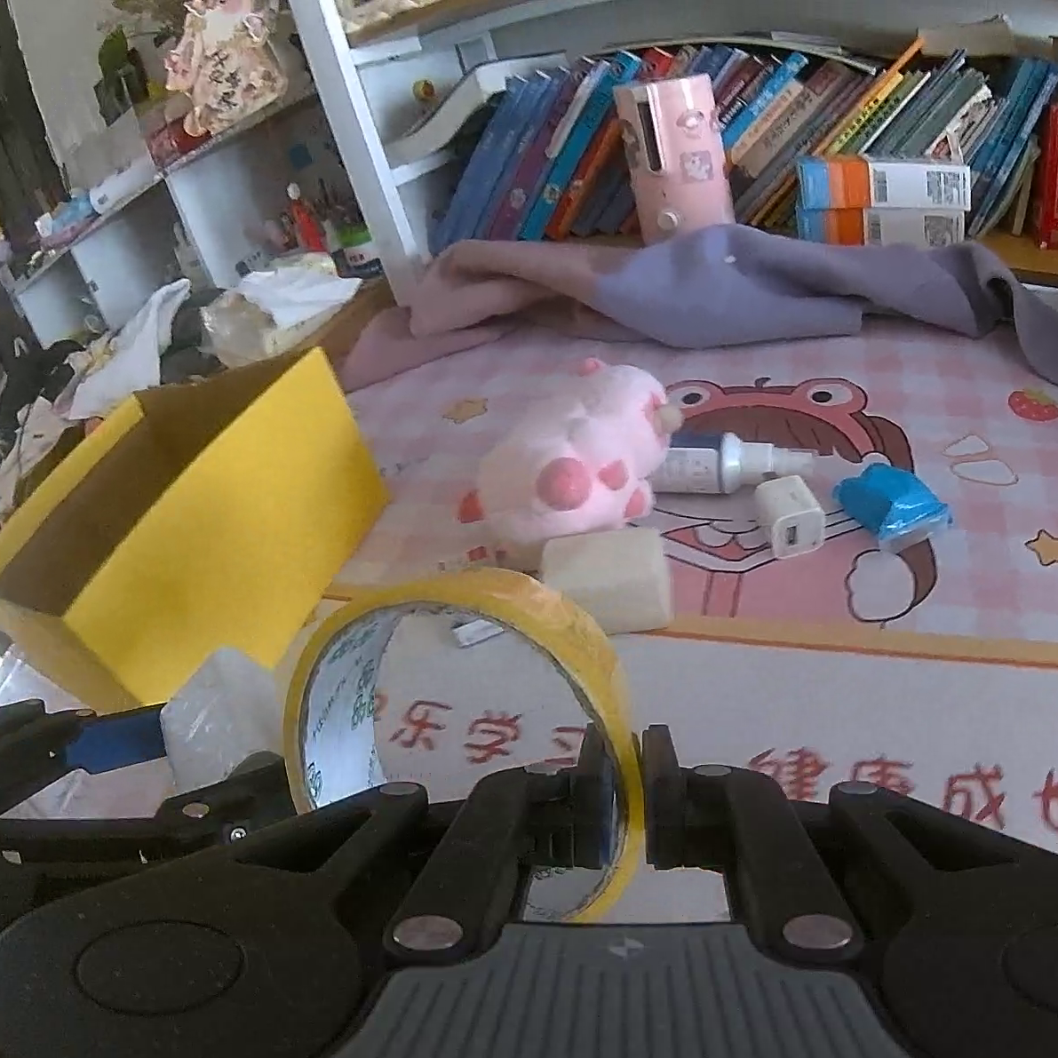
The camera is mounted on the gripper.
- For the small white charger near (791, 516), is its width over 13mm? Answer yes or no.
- yes
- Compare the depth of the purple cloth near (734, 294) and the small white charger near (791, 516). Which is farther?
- the purple cloth
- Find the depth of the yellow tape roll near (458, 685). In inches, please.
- 12in
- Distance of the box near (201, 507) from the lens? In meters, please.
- 0.28m
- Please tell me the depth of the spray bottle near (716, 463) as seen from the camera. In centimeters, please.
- 33cm
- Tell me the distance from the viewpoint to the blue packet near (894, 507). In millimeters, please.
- 293mm
